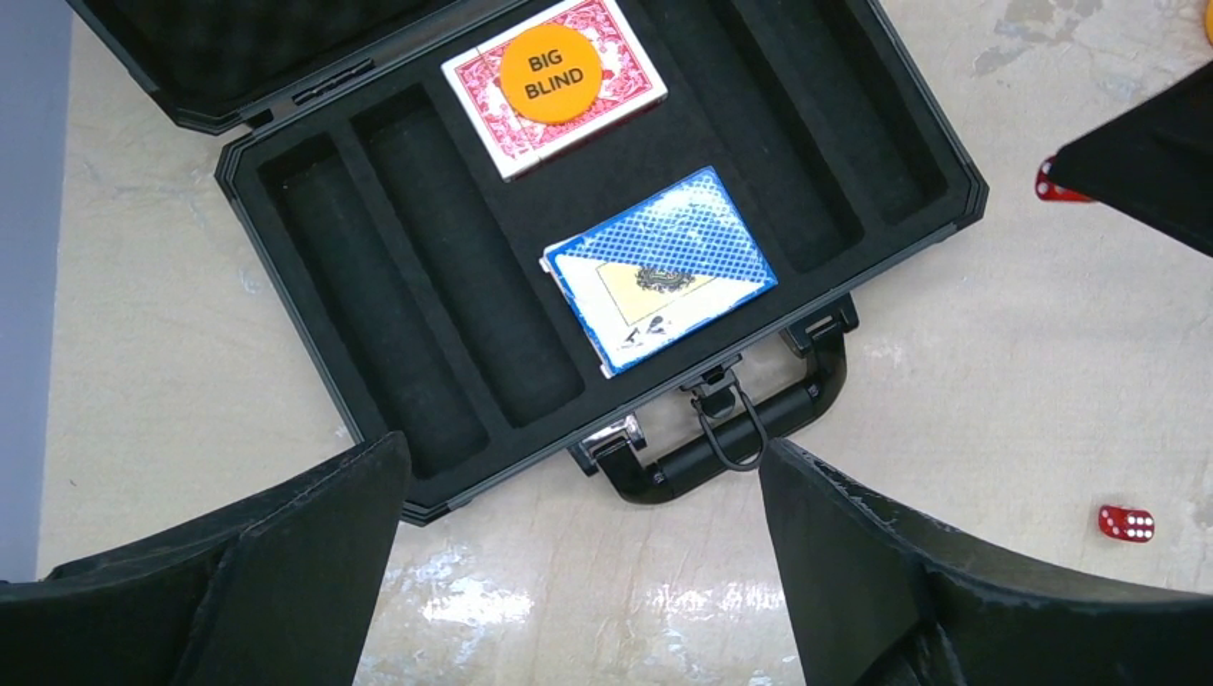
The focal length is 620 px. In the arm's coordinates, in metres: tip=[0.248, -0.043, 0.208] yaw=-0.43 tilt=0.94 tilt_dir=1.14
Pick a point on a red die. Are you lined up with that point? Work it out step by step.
Red die: pixel (1126, 525)
Going straight down, the gripper lands at: (592, 427)
Gap right in the picture ≈ 0.294 m
Gap up in the picture ≈ -0.052 m
Picture right, in the arm's axes = (cos(yaw), sin(yaw)) = (cos(-0.43), sin(-0.43)) = (0.909, -0.417)
Picture up, in the arm's axes = (-sin(yaw), cos(yaw)) = (0.417, 0.909)
Move = gap right × picture right + gap up × picture up = 0.294 × (0.909, -0.417) + (-0.052) × (0.417, 0.909) = (0.246, -0.170) m
New position = tip + move = (0.248, -0.043) + (0.246, -0.170) = (0.494, -0.213) m
Length of the move = √(0.246² + (-0.170)²) = 0.299 m
Lined up (within 0.02 m)? 0.299 ≥ 0.02, so no
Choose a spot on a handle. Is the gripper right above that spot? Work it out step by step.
Handle: pixel (730, 443)
Going straight down, the gripper lands at: (592, 427)
Gap right in the picture ≈ 0.072 m
Gap up in the picture ≈ -0.009 m
Picture right, in the arm's axes = (cos(yaw), sin(yaw)) = (cos(-0.43), sin(-0.43)) = (0.909, -0.417)
Picture up, in the arm's axes = (-sin(yaw), cos(yaw)) = (0.417, 0.909)
Move = gap right × picture right + gap up × picture up = 0.072 × (0.909, -0.417) + (-0.009) × (0.417, 0.909) = (0.062, -0.038) m
New position = tip + move = (0.248, -0.043) + (0.062, -0.038) = (0.310, -0.081) m
Length of the move = √(0.062² + (-0.038)²) = 0.073 m
Lined up (within 0.02 m)? 0.073 ≥ 0.02, so no
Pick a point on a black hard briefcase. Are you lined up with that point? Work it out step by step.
Black hard briefcase: pixel (398, 236)
Going straight down, the gripper lands at: (592, 427)
Gap right in the picture ≈ -0.095 m
Gap up in the picture ≈ 0.090 m
Picture right, in the arm's axes = (cos(yaw), sin(yaw)) = (cos(-0.43), sin(-0.43)) = (0.909, -0.417)
Picture up, in the arm's axes = (-sin(yaw), cos(yaw)) = (0.417, 0.909)
Move = gap right × picture right + gap up × picture up = -0.095 × (0.909, -0.417) + 0.090 × (0.417, 0.909) = (-0.049, 0.121) m
New position = tip + move = (0.248, -0.043) + (-0.049, 0.121) = (0.199, 0.078) m
Length of the move = √((-0.049)² + 0.121²) = 0.131 m
Lined up (within 0.02 m)? 0.131 ≥ 0.02, so no
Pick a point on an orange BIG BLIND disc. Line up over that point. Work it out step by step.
Orange BIG BLIND disc: pixel (549, 60)
Going straight down, the gripper lands at: (592, 427)
Gap right in the picture ≈ -0.023 m
Gap up in the picture ≈ 0.175 m
Picture right, in the arm's axes = (cos(yaw), sin(yaw)) = (cos(-0.43), sin(-0.43)) = (0.909, -0.417)
Picture up, in the arm's axes = (-sin(yaw), cos(yaw)) = (0.417, 0.909)
Move = gap right × picture right + gap up × picture up = -0.023 × (0.909, -0.417) + 0.175 × (0.417, 0.909) = (0.052, 0.169) m
New position = tip + move = (0.248, -0.043) + (0.052, 0.169) = (0.300, 0.126) m
Length of the move = √(0.052² + 0.169²) = 0.177 m
Already lined up (within 0.02 m)? 0.177 ≥ 0.02, so no
